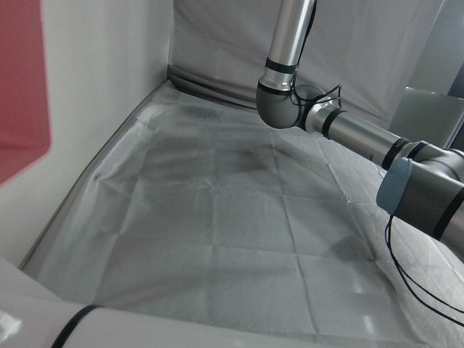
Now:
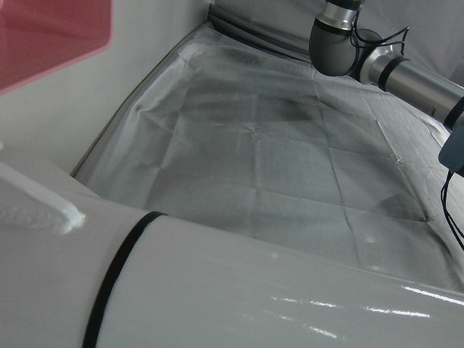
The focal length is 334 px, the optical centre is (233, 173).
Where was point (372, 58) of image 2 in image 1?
[314, 110]
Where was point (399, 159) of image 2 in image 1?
[349, 201]
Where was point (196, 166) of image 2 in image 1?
[155, 228]
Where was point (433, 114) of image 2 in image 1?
[371, 158]
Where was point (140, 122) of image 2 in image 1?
[99, 190]
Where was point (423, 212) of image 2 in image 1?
[371, 251]
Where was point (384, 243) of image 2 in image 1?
[334, 287]
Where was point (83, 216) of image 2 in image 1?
[18, 322]
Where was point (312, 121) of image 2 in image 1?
[267, 170]
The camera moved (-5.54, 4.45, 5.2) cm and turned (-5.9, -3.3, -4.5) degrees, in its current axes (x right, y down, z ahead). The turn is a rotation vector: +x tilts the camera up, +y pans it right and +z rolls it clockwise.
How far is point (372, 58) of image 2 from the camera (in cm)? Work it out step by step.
Match in image 1: (314, 110)
Lens distortion: small
Without the rotation = (314, 110) rotated by (5.9, 3.3, 4.5) degrees = (343, 80)
Disparity in x = 343 - 372 = -29 px
Pixels from centre = 343 - 233 = 110 px
Depth = (focal length * move right - pixels from centre * move ahead) / disparity = (334 * (-5.54) - 110 * 5.2) / (-29) = (-1850.36 - 572) / (-29) = -2422.36 / (-29) = 83.5 cm
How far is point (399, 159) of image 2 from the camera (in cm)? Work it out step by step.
Match in image 1: (349, 201)
Lens distortion: small
Without the rotation = (349, 201) rotated by (5.9, 3.3, 4.5) degrees = (369, 177)
Disparity in x = 369 - 399 = -30 px
Pixels from centre = 369 - 233 = 136 px
Depth = (focal length * move right - pixels from centre * move ahead) / disparity = (334 * (-5.54) - 136 * 5.2) / (-30) = (-1850.36 - 707.2) / (-30) = -2557.56 / (-30) = 85.3 cm
